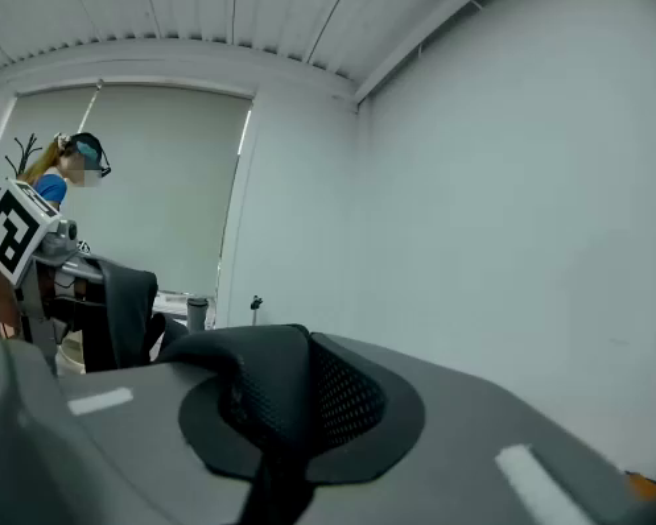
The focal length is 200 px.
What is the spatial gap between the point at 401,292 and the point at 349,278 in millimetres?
606

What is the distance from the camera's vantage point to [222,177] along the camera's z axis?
1507 millimetres

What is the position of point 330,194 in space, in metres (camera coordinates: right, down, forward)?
(0.028, -0.605, 1.708)

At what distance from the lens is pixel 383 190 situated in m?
1.477

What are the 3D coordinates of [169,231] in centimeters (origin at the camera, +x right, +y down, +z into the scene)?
(-135.7, -24.4, 140.0)

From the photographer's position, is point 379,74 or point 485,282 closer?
point 485,282

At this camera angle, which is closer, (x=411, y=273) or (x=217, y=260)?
(x=411, y=273)

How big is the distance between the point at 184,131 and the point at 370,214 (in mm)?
1858

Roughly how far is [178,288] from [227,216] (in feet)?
2.568

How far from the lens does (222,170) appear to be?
1.499 metres

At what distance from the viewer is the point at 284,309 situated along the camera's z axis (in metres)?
1.645

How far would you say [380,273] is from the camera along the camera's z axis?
56.43 inches

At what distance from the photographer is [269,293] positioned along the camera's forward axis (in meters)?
1.593

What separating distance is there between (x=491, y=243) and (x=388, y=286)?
71.1cm

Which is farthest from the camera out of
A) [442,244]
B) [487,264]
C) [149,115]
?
[149,115]

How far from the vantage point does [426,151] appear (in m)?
1.086

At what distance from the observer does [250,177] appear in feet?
4.768

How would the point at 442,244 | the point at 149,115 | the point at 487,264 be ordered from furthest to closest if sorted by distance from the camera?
the point at 149,115, the point at 442,244, the point at 487,264

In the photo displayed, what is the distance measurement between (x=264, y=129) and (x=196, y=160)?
0.675 metres

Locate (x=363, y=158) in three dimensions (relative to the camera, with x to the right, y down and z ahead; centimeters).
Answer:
(34.3, -95.4, 169.4)

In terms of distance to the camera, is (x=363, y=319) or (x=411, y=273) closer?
(x=411, y=273)

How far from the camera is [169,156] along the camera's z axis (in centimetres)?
131.0

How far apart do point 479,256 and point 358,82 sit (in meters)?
2.061
